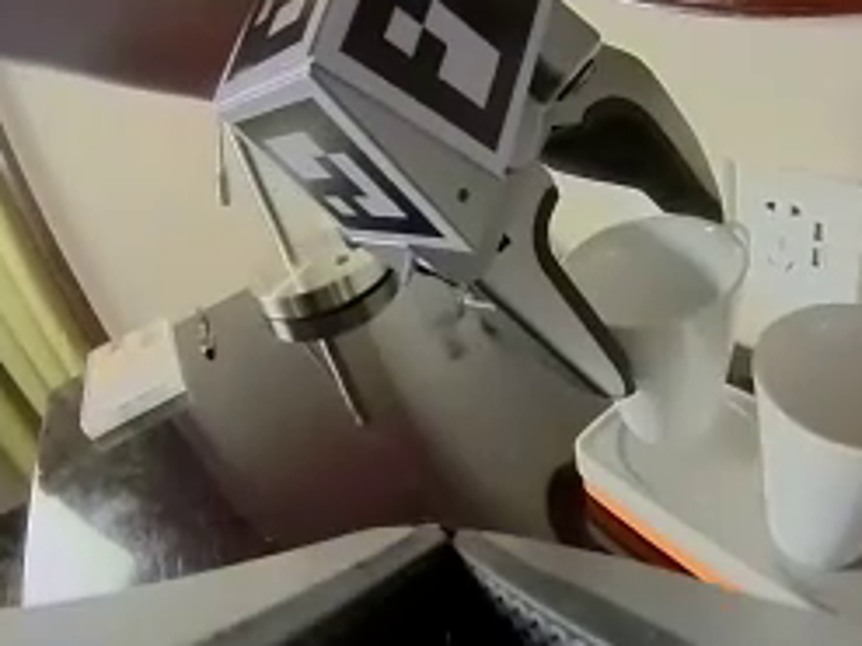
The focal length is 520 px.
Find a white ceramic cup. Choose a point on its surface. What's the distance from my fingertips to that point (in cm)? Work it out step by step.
Where the fingertips would meet: pixel (421, 505), depth ≈ 10.7 cm
White ceramic cup: pixel (661, 281), depth ≈ 23.3 cm
Ahead = object depth - fingertip depth = 23.3 - 10.7 = 12.6 cm
Right of the fingertips ≈ 10.3 cm
Down from the fingertips ≈ -4.3 cm
Distance = √(ahead² + right² + down²) = √(12.6² + 10.3² + (-4.3)²) = 16.8 cm
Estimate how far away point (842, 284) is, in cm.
28.7
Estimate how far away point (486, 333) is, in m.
0.479
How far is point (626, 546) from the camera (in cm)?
26.3
